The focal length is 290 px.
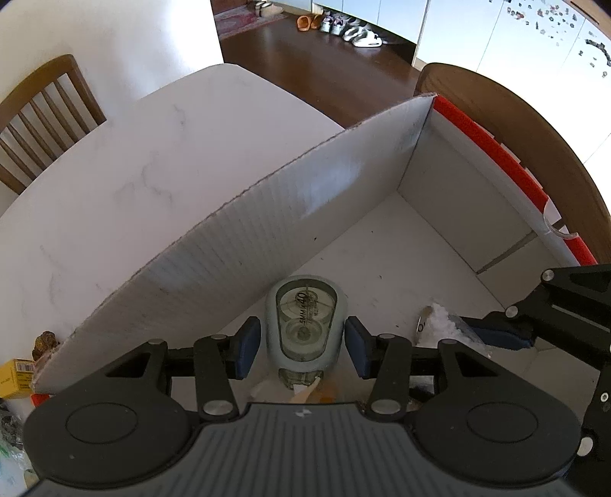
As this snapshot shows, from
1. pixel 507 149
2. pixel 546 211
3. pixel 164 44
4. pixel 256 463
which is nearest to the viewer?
pixel 256 463

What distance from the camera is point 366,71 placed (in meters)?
1.480

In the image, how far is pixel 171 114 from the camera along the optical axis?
0.942 ft

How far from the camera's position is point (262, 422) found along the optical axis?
55 millimetres

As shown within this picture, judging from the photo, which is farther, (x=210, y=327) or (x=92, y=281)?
(x=92, y=281)

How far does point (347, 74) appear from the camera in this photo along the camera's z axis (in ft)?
4.787

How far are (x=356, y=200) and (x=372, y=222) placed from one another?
4.1cm

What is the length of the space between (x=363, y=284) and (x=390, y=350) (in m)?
0.118

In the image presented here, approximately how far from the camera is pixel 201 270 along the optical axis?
0.419 ft

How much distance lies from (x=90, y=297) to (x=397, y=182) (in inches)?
11.35

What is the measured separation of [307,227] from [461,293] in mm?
137

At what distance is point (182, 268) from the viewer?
0.117m

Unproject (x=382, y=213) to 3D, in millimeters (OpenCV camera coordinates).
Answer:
(65, -34, 228)

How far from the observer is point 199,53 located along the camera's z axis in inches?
34.09

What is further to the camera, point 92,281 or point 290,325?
point 92,281

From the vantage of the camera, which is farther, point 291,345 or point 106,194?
point 106,194

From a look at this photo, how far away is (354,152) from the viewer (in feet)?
0.464

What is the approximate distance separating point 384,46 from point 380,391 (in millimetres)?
2220

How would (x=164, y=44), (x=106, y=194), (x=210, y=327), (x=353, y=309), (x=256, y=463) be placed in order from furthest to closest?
(x=164, y=44)
(x=106, y=194)
(x=353, y=309)
(x=210, y=327)
(x=256, y=463)

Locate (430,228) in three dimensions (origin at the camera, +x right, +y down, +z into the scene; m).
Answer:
(0.107, -0.023, 0.223)

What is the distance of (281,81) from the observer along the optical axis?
56.28 inches

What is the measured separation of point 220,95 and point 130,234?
0.641 feet

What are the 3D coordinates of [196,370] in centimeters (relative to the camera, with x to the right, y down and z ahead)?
(-3.2, 3.4, 7.7)
